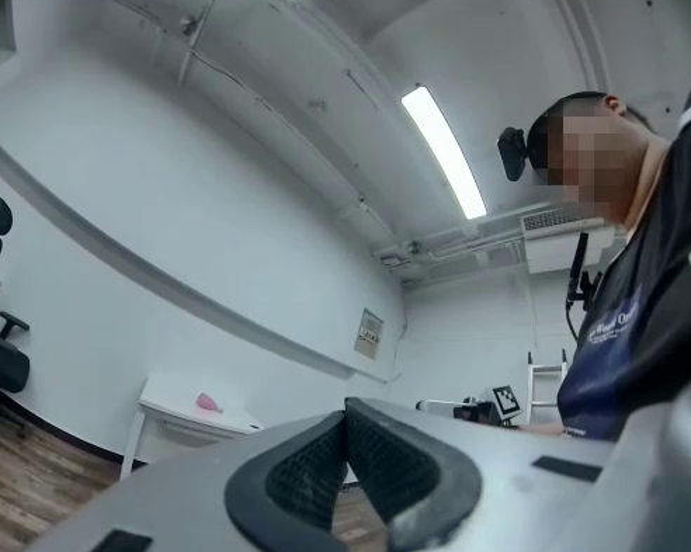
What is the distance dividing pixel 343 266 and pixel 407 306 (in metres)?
1.426

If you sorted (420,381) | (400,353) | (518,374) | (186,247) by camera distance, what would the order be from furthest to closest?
1. (400,353)
2. (420,381)
3. (518,374)
4. (186,247)

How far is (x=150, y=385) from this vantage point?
3.119ft

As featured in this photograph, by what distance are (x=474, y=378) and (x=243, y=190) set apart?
3.101 meters

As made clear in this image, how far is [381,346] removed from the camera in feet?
9.000

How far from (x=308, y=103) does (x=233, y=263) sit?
167.0 centimetres

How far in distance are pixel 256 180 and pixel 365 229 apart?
1.451 m

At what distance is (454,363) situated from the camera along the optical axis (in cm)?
232.6

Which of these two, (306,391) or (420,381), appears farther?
(420,381)

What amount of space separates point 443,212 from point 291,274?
1.903 metres

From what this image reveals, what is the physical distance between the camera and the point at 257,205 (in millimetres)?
1856

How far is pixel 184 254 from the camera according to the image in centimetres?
133.3

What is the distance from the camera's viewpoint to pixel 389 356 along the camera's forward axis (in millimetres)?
2828

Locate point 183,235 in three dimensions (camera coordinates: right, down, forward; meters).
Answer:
(-1.200, -0.325, 1.345)

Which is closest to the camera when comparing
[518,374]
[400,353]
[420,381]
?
[518,374]

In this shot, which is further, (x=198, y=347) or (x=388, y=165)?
(x=388, y=165)

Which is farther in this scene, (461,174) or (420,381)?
(420,381)

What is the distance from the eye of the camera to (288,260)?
1.993 meters

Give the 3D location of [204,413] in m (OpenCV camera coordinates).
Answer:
(-0.837, 0.802, 0.959)

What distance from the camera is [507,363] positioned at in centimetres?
191.1

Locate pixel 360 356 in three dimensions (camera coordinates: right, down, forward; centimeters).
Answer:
(18.1, 96.0, 243.0)

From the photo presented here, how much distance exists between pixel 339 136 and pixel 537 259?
98.46 inches

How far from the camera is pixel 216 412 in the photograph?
1091 millimetres
